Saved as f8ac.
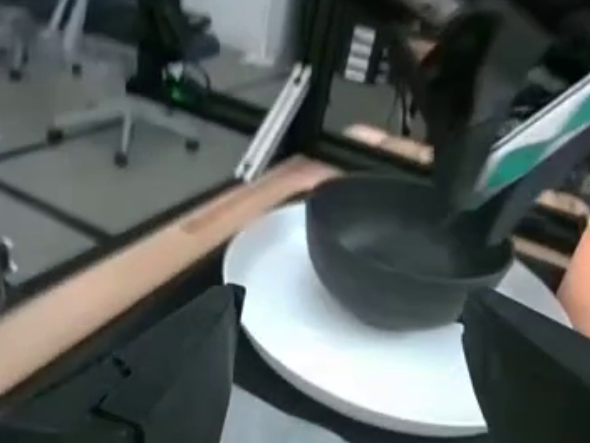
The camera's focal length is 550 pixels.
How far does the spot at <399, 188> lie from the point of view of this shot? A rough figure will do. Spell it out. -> forty-three centimetres
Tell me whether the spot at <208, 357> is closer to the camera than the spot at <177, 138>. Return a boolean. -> true
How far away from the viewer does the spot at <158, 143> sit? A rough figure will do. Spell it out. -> two hundred seventy-two centimetres
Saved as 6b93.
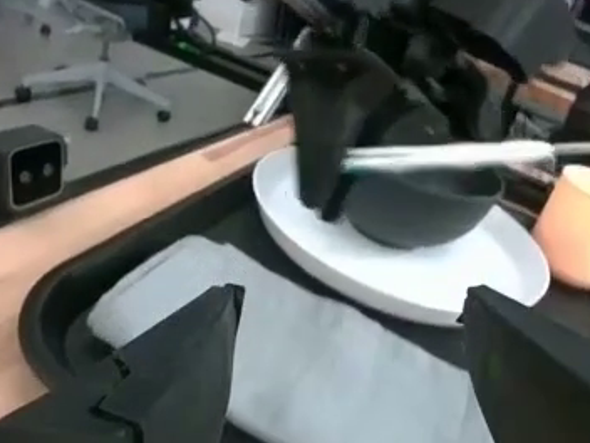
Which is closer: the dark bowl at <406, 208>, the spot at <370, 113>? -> the spot at <370, 113>
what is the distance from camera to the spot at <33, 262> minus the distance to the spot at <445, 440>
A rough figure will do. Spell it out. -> four centimetres
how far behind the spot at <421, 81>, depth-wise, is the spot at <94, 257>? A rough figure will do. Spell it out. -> five centimetres
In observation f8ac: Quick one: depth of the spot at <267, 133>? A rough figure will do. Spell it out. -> sixty-one centimetres
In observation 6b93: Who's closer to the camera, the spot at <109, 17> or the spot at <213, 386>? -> the spot at <213, 386>
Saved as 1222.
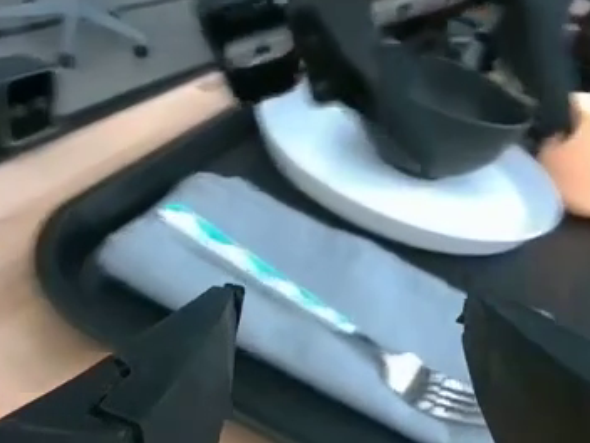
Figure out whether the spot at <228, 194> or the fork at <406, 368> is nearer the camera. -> the fork at <406, 368>
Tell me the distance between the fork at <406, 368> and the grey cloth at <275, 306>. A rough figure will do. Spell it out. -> seven centimetres
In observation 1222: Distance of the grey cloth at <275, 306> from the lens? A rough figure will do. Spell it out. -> twenty-seven centimetres
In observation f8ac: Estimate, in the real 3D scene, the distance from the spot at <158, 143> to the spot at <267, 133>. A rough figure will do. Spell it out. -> two hundred twenty-three centimetres
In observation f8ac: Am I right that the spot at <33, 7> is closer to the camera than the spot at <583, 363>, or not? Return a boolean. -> false
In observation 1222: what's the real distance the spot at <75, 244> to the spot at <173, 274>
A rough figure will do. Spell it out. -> five centimetres
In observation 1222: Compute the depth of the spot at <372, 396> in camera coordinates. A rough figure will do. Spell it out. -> twenty-five centimetres
